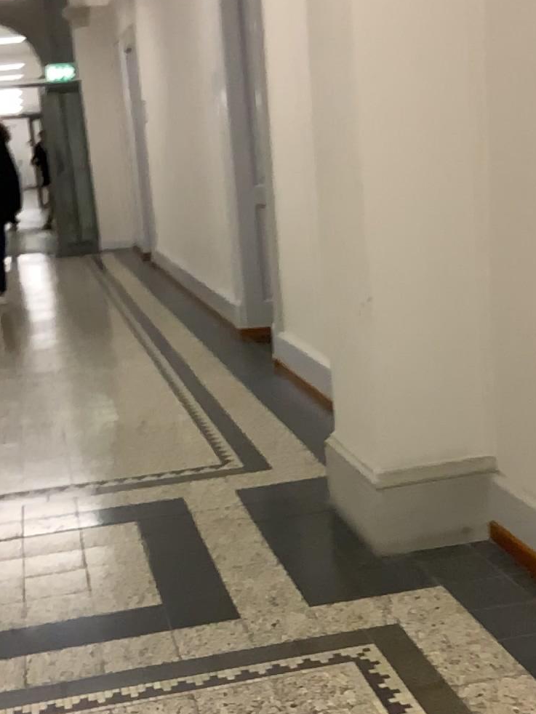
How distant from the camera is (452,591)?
3273 millimetres

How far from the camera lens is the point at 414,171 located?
347 cm

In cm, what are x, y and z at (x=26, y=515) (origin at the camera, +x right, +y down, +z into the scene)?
(-88, 58, 420)

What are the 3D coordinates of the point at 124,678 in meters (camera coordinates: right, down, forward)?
(-0.37, 0.83, 2.93)

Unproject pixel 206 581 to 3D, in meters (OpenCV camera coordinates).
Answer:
(-0.19, 0.67, 3.46)

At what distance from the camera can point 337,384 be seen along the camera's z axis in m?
3.64

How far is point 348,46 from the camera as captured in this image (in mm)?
3449

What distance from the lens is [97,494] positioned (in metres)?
4.37

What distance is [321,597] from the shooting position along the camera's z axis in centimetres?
333

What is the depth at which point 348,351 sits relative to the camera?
3580 millimetres

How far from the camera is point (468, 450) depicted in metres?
3.73

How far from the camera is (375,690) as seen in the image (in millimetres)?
2757
